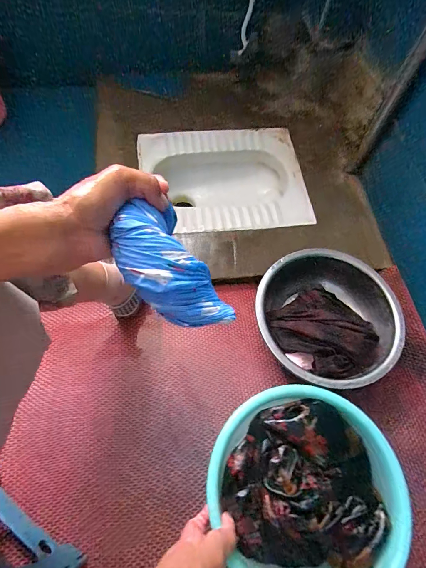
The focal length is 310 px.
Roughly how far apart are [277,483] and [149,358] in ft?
1.224

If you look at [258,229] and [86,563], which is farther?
[258,229]

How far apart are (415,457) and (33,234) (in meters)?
0.793

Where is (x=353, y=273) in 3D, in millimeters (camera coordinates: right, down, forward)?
(339, -26, 752)

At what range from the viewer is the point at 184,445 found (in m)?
0.659

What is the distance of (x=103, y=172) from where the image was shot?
0.270 m

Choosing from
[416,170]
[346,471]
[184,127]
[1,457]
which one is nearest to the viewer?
[346,471]

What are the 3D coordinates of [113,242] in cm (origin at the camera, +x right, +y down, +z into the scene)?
(-9.0, -3.8, 28.3)

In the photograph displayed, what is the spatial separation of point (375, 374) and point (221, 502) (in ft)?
1.267

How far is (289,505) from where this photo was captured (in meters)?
0.506

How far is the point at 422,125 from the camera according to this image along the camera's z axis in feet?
2.454

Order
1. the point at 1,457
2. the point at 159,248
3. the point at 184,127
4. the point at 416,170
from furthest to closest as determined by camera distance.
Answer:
the point at 184,127 → the point at 416,170 → the point at 1,457 → the point at 159,248

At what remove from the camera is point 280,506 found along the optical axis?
19.96 inches

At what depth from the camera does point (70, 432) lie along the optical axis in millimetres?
664

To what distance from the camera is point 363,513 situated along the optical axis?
51.4 centimetres

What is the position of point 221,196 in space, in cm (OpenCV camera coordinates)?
(2.8, -28.8, 102.4)

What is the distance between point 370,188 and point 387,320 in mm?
391

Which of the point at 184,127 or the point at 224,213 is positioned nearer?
the point at 224,213

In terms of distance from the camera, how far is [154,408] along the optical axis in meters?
0.697

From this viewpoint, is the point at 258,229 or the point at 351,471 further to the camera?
the point at 258,229

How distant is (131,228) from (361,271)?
0.634m

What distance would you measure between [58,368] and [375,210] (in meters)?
0.921

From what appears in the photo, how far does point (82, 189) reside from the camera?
0.263 metres
